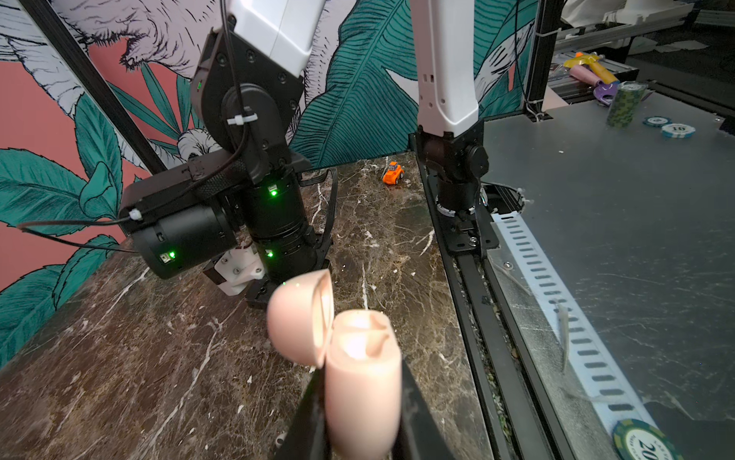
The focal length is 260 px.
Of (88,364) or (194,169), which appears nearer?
(194,169)

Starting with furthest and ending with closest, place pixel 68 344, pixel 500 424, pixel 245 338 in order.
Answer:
pixel 68 344
pixel 245 338
pixel 500 424

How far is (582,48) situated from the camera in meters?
0.866

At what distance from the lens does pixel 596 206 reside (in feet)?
1.301

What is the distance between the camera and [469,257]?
38.1 cm

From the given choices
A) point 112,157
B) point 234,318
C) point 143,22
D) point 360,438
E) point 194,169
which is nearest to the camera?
point 360,438

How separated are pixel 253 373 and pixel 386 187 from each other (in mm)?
376

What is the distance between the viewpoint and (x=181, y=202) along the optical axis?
7.31 inches

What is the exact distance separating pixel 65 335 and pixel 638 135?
1.062 m

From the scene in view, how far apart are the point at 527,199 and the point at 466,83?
228 mm

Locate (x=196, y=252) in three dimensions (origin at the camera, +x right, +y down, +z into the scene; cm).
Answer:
(-13.3, 1.6, 19.8)

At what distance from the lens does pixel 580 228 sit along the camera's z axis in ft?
1.228

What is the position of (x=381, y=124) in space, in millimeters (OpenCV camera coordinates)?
(35, -258, 670)

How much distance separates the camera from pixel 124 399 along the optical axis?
1.076ft

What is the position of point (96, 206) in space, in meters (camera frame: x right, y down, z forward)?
(-0.640, -0.053, 0.593)

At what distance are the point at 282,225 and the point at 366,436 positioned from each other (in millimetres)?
191

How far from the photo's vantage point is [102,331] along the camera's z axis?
416 mm

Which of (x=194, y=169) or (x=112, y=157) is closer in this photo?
(x=194, y=169)

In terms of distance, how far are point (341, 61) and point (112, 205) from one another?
0.651m

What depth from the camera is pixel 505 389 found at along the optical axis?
0.868 feet

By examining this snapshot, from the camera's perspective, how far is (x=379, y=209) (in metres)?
0.494

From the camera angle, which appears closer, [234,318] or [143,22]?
[234,318]

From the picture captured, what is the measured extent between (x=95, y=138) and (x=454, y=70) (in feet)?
2.695
